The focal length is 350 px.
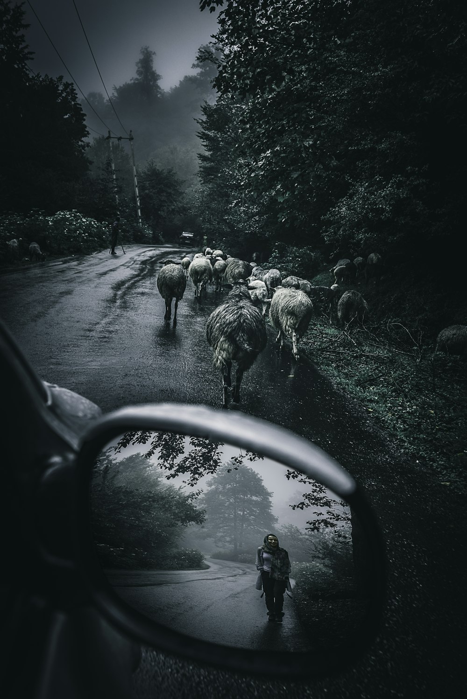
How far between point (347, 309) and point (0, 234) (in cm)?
1699

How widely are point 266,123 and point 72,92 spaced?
144 feet

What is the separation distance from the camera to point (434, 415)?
6008 mm

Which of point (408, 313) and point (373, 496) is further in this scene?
point (408, 313)

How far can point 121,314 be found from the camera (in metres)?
10.4

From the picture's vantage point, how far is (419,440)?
519 cm

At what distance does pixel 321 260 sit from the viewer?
1862 centimetres

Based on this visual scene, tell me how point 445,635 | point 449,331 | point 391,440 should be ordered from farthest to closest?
point 449,331 > point 391,440 > point 445,635

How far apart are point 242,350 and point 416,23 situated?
892 cm

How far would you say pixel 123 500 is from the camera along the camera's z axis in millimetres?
1020

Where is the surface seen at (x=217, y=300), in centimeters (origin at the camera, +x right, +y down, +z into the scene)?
(-65, -203, 1450)

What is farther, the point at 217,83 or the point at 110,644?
the point at 217,83

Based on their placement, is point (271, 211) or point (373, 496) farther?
point (271, 211)

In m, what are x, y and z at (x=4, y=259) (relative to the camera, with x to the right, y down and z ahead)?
(-10.81, -4.27, 16.42)

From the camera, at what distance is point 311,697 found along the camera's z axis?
67.9 inches

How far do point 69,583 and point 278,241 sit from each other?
22913 millimetres

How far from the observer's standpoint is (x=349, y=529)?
0.92 metres

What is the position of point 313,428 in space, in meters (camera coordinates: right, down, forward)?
(1.19, 1.19, 5.21)

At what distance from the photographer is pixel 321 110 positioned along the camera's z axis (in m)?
10.0

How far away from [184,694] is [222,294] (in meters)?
15.0

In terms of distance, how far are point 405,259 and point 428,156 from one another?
11.7ft

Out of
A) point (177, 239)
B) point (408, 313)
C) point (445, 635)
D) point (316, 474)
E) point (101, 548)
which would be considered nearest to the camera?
point (316, 474)

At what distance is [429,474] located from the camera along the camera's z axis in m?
4.41
